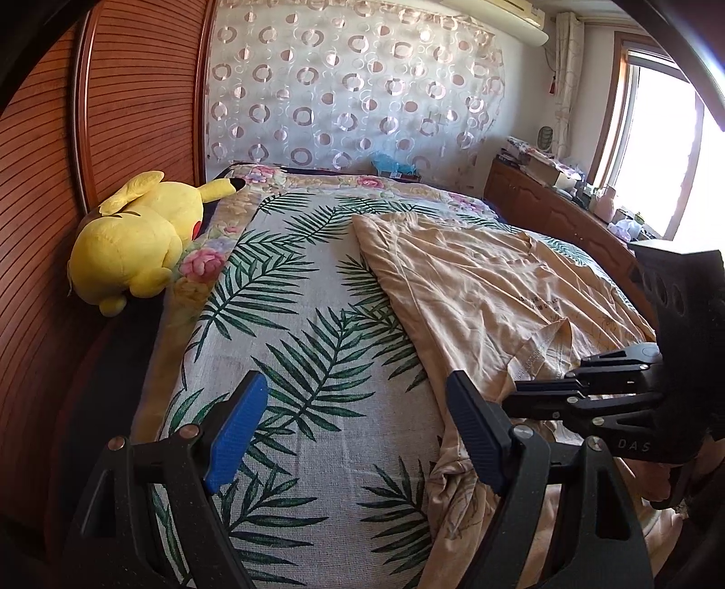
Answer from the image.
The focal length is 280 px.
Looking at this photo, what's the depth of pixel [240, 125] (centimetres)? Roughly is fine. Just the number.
156
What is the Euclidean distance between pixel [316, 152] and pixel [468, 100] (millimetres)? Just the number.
1208
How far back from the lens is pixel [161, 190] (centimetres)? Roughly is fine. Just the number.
48
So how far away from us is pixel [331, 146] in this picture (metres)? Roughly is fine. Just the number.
1.77
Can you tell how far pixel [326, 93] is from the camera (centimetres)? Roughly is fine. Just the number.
150
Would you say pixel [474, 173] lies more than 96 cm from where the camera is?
yep
